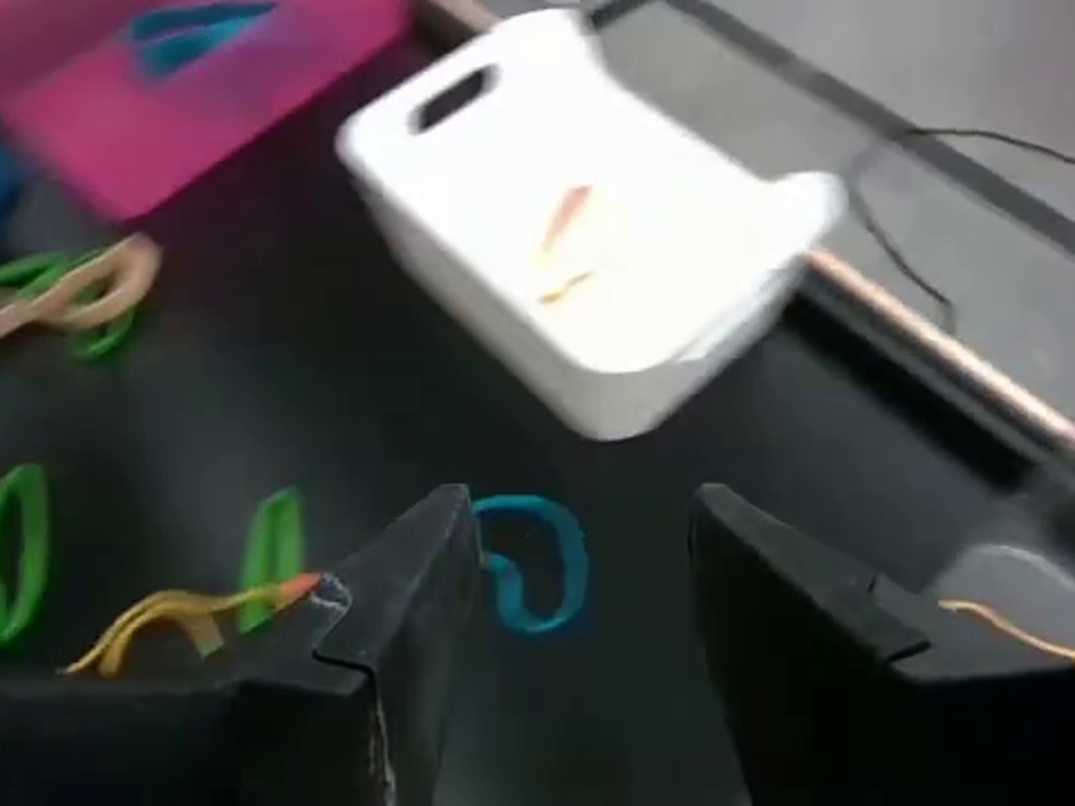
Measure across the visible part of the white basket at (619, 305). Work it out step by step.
Physical size ≈ 14.1 cm
Edges: (464, 321), (662, 114)
Size in pixels = √((662 − 464)² + (321 − 114)²) = 286 px
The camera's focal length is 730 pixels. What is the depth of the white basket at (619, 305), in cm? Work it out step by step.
Depth = focal length × physical size ÷ size in pixels = 730 × 14.1 ÷ 286 = 36.0 cm
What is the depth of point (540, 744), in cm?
28.5
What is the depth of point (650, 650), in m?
0.30
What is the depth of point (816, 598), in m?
0.07
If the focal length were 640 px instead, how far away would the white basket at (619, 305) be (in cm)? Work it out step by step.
Depth = focal length × physical size ÷ size in pixels = 640 × 14.1 ÷ 286 = 31.6 cm
